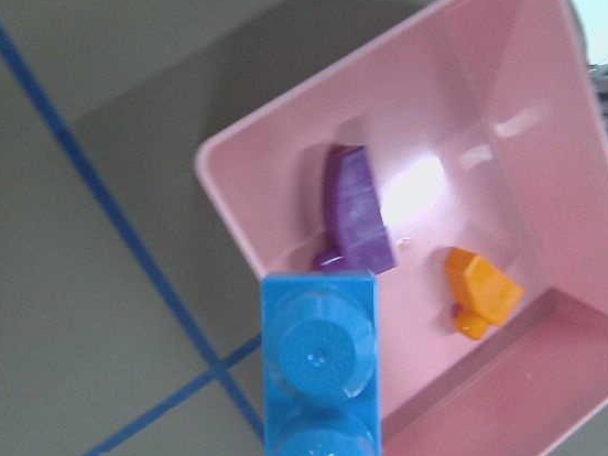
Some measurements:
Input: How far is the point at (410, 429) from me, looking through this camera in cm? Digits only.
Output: 45.5
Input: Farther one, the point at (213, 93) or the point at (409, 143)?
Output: point at (409, 143)
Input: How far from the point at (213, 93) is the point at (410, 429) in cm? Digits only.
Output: 33.0
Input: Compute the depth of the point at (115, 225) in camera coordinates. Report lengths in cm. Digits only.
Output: 34.9
